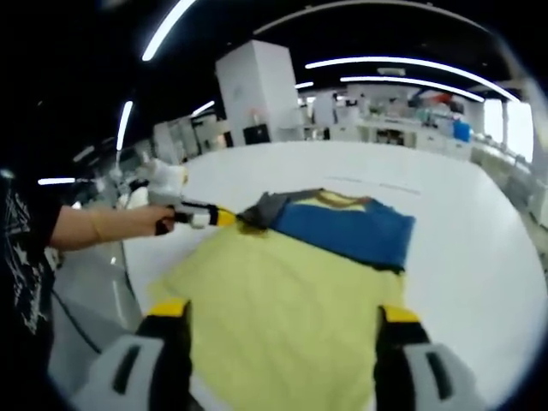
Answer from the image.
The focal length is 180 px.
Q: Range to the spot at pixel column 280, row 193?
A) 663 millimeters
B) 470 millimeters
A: B
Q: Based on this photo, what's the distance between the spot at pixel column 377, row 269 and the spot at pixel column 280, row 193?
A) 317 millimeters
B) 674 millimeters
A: A
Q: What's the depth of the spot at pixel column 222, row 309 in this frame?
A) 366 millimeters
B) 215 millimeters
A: B
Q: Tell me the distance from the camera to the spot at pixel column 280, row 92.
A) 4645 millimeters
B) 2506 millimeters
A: B
